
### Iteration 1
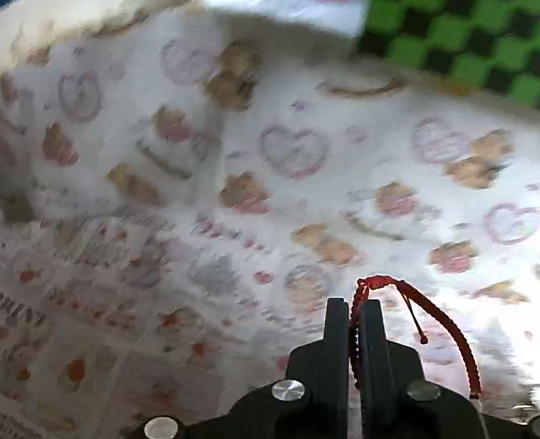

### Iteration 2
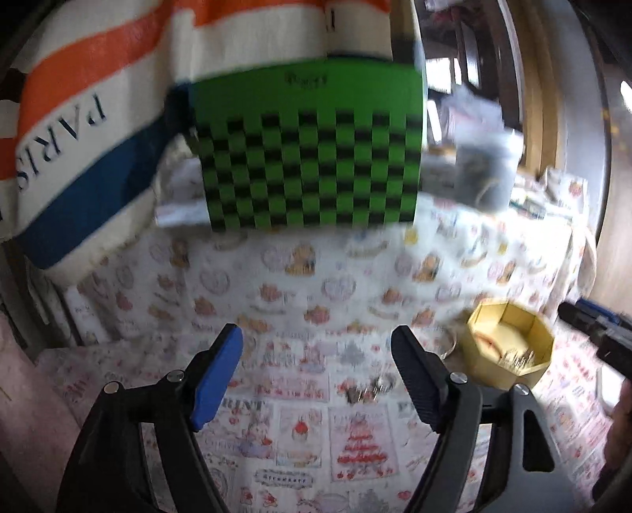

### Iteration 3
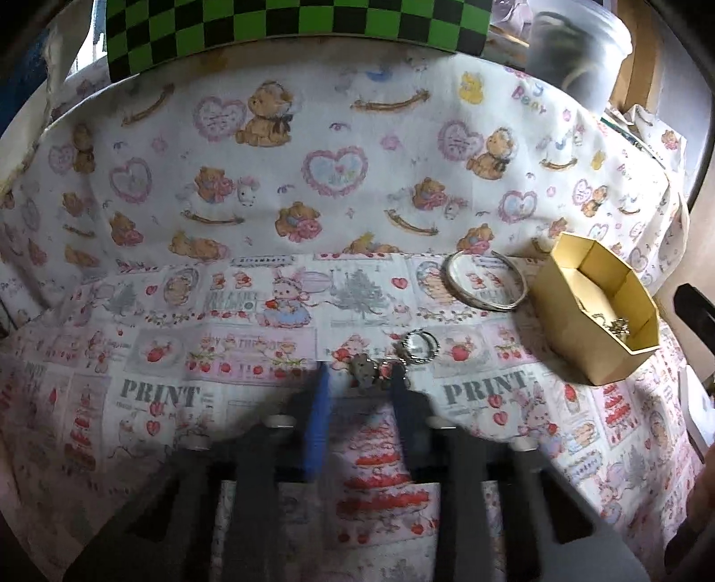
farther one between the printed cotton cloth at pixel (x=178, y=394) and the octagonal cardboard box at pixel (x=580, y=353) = octagonal cardboard box
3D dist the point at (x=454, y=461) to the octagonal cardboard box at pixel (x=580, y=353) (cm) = 14
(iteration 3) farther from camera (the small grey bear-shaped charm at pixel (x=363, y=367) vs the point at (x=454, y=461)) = small grey bear-shaped charm at pixel (x=363, y=367)
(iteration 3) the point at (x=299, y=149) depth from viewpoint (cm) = 13
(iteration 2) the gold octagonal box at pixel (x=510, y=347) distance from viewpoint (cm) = 22
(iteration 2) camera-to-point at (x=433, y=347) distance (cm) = 24
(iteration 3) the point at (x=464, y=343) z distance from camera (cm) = 15
